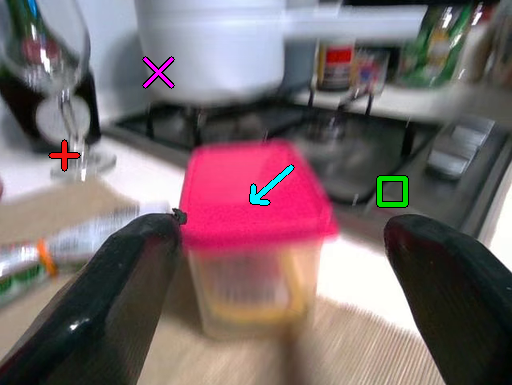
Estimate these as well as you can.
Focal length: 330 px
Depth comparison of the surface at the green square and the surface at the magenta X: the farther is the surface at the magenta X.
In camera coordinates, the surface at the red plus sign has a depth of 39cm.
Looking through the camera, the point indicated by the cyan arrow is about 15cm away.
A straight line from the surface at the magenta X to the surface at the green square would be 30cm long.
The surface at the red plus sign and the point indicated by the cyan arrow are 34cm apart.
